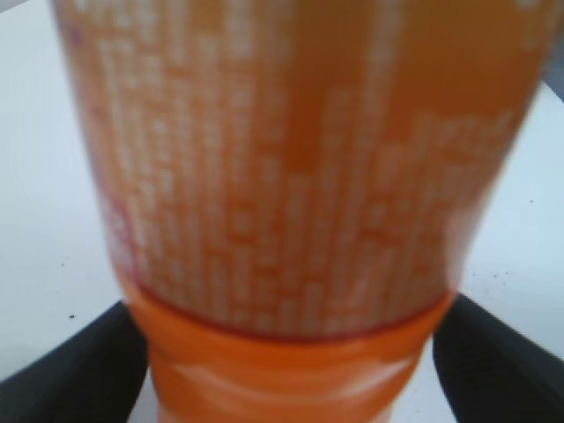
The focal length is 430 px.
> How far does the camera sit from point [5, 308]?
179 mm
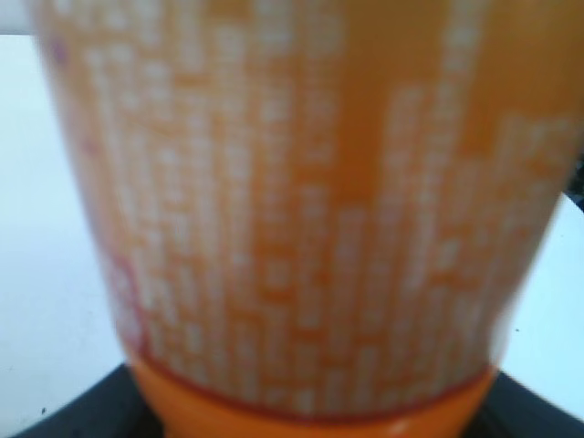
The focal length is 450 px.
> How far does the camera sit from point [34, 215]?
240 mm
